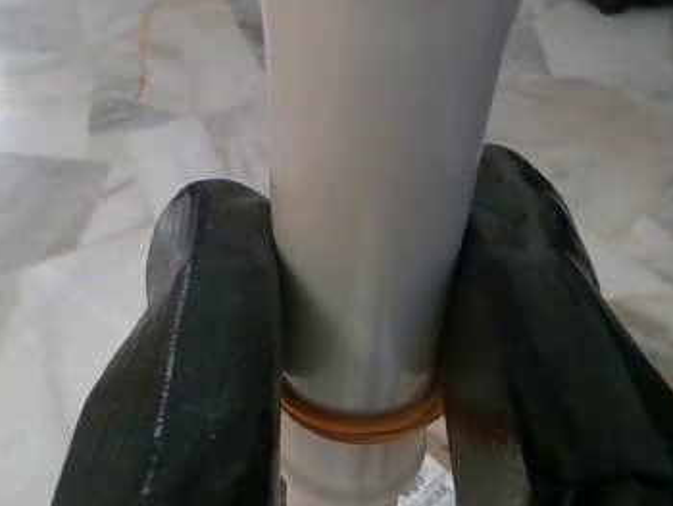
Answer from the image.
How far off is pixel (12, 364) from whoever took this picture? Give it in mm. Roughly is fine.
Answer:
980 mm
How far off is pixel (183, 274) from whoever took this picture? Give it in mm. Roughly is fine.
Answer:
71 mm
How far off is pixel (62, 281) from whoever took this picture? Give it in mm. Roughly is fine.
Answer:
1066 mm
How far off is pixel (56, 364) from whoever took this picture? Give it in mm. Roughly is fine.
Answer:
980 mm
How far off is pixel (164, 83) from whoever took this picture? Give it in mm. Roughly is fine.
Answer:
1372 mm
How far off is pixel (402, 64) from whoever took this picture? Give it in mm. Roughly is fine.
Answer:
62 mm
